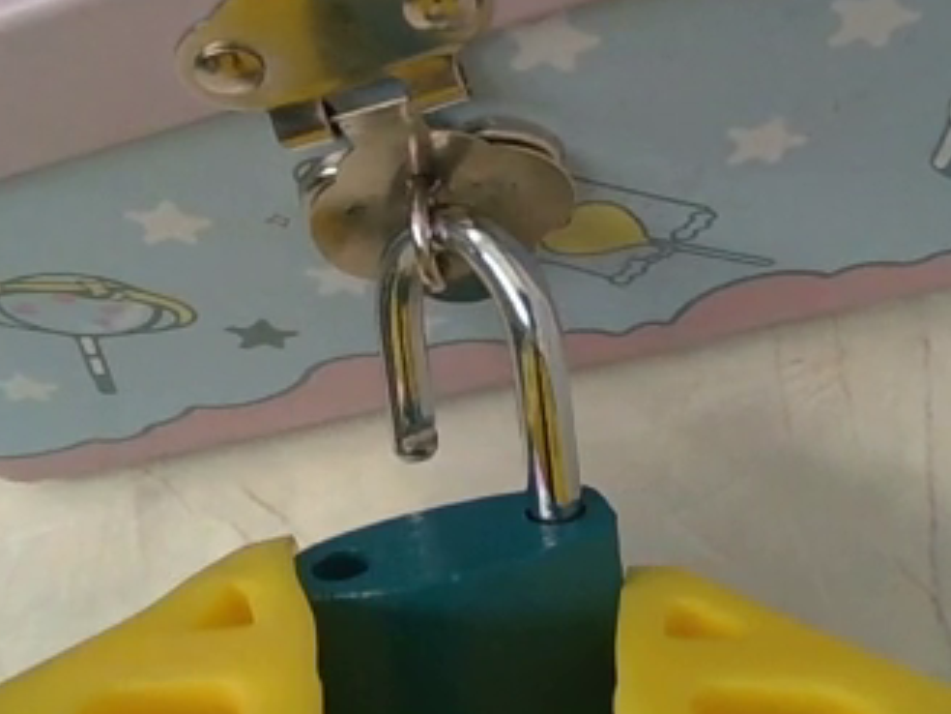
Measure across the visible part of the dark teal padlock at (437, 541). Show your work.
True span ≈ 2.4 cm
Opposite edges: (298, 564), (613, 514)
Span in pixels = √((613 − 298)² + (564 − 514)²) = 319 px
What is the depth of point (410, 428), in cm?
10.2
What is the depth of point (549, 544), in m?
0.082
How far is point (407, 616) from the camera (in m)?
0.077
